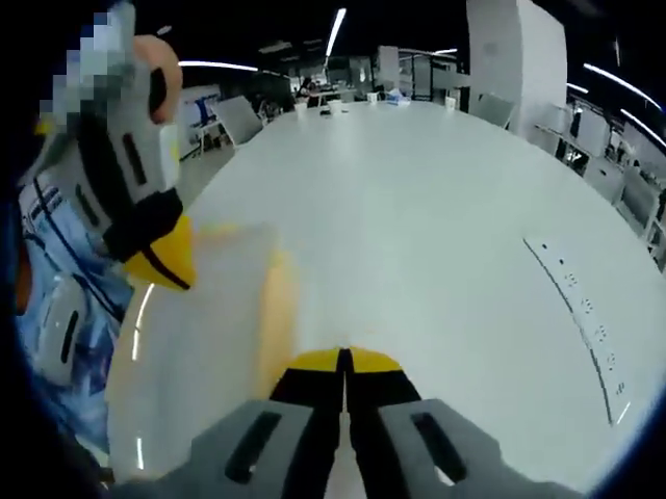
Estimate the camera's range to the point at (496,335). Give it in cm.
15.1 cm
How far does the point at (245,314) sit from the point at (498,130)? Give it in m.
1.145 m
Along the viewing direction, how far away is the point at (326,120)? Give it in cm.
89.0 cm
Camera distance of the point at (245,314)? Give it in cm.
19.8 cm
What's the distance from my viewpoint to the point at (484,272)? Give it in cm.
20.2 cm
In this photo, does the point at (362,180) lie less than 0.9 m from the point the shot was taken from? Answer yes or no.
yes
